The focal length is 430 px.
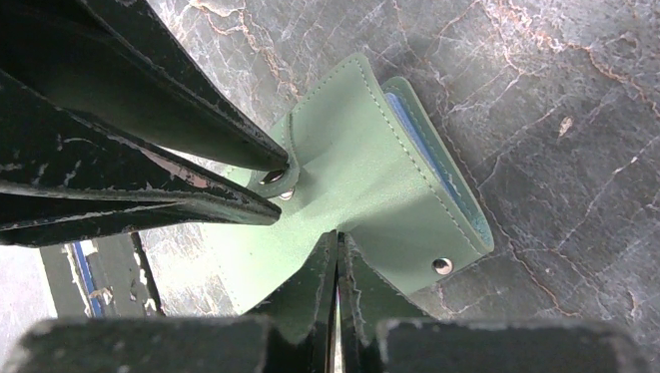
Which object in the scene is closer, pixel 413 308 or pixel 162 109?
pixel 413 308

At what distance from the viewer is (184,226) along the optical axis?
236 mm

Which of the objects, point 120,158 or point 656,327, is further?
point 656,327

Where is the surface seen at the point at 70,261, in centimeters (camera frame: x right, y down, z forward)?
(-17.9, 5.2, 30.1)

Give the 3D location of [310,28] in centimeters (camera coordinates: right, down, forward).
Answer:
(-0.8, -6.7, 18.3)

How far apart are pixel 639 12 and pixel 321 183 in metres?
0.11

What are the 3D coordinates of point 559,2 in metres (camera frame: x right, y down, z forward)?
(0.069, -0.056, 0.128)

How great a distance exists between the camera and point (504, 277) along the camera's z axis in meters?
0.14

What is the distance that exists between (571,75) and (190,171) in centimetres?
11.4

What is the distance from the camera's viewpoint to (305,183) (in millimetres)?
156

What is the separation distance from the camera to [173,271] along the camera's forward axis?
24.2 centimetres

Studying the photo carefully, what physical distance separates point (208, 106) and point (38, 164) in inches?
1.97

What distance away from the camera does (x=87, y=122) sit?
89 mm

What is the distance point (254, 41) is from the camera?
0.20m

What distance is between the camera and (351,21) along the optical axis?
17.1 centimetres

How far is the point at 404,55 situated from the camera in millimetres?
158

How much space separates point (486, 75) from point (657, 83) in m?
0.05

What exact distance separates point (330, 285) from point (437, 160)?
0.07m

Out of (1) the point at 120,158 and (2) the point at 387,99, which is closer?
(1) the point at 120,158

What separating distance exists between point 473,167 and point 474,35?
0.04 m

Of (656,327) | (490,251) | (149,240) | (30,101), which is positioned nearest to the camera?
(30,101)

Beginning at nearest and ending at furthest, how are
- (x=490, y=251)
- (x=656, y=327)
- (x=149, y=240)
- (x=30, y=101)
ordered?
(x=30, y=101) → (x=656, y=327) → (x=490, y=251) → (x=149, y=240)

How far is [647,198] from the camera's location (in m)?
0.12
